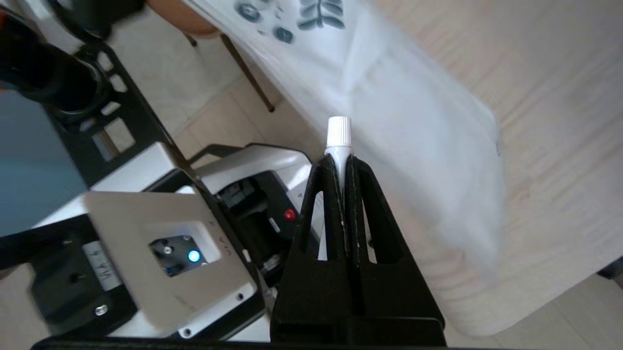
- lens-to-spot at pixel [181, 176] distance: 0.513 meters.
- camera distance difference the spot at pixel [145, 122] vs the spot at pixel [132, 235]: 0.242 meters.
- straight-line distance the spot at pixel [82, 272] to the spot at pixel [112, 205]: 0.071 meters.
